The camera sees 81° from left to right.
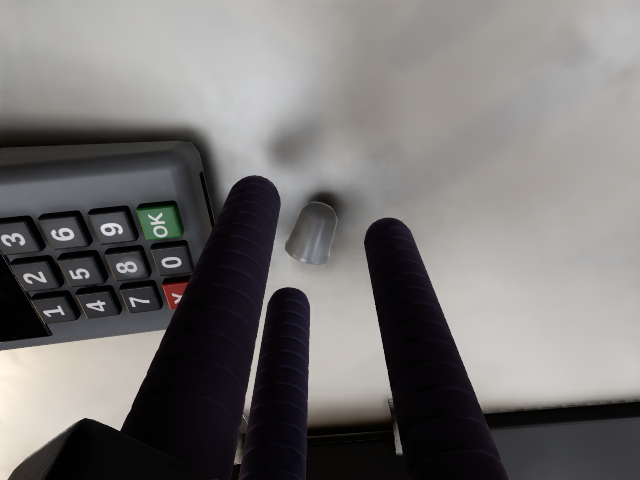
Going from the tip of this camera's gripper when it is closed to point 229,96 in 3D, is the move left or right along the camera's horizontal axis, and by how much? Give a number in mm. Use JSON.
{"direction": "left", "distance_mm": 29}

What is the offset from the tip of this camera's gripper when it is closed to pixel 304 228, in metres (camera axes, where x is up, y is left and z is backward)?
(0.005, 0.003, -0.004)

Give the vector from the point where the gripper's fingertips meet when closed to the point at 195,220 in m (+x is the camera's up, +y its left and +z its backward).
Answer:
(0.008, 0.043, 0.000)

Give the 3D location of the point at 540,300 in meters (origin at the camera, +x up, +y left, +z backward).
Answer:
(-0.028, -0.101, -0.173)

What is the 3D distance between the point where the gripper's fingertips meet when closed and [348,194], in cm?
2.6

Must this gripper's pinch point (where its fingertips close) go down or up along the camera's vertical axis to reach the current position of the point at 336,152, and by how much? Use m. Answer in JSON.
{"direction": "up", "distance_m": 0.034}

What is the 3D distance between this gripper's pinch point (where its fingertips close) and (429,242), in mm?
54

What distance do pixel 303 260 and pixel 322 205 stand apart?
23mm

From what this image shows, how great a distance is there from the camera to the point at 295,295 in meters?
0.14

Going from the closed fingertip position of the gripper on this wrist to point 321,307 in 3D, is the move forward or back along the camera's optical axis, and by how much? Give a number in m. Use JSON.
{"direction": "forward", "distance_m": 0.043}

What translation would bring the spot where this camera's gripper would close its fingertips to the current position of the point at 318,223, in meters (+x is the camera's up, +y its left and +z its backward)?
(0.007, -0.003, -0.002)

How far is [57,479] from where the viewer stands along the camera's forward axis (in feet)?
0.12

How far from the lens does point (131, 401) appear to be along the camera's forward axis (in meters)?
0.23

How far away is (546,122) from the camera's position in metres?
0.13

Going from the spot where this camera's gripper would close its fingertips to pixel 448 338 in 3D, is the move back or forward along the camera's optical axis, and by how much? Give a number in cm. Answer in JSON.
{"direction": "back", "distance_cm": 5.6}

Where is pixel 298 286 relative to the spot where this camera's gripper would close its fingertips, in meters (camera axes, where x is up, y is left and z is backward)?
(-0.022, 0.007, -0.037)

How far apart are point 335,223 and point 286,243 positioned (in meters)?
0.02

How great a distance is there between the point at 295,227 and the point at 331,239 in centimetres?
1.5

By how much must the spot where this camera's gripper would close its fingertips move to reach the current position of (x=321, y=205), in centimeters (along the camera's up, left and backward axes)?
(1.4, -0.4, -0.5)

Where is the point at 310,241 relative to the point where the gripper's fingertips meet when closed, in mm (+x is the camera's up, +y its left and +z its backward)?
(0, 0, -4)
